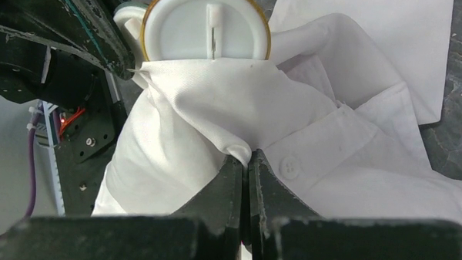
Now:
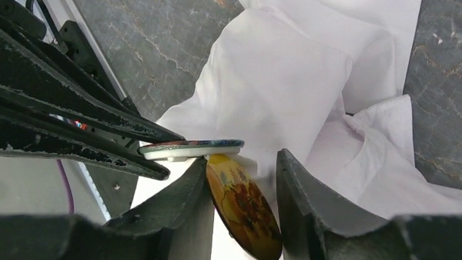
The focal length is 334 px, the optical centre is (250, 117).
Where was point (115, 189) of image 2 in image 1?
[81, 190]
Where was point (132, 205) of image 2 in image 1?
[93, 208]
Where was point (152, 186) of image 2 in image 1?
[120, 188]
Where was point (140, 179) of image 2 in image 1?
[110, 180]
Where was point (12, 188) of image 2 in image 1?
out of view
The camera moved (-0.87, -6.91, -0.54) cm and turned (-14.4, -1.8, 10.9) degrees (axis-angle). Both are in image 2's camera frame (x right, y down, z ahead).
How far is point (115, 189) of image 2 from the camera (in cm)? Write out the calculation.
Same point in image 1: (81, 190)
Lens distortion: small
Without the rotation = (81, 190) rotated by (14.4, 1.8, -10.9) degrees = (107, 133)
Shift in y = 133 - 189 = -56 px
Pixels from centre = 133 - 117 = 16 px
Depth = (focal length · move down - pixels from centre · move ahead) / shift = (334 · (-6.91) - 16 · (-0.54)) / (-56) = (-2307.94 - (-8.64)) / (-56) = -2299.3 / (-56) = 41.1 cm
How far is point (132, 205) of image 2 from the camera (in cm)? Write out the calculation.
Same point in image 1: (93, 208)
Lens distortion: small
Without the rotation = (93, 208) rotated by (14.4, 1.8, -10.9) degrees = (123, 147)
Shift in y = 147 - 205 = -58 px
Pixels from centre = 147 - 117 = 30 px
Depth = (focal length · move down - pixels from centre · move ahead) / shift = (334 · (-6.91) - 30 · (-0.54)) / (-58) = (-2307.94 - (-16.2)) / (-58) = -2291.74 / (-58) = 39.5 cm
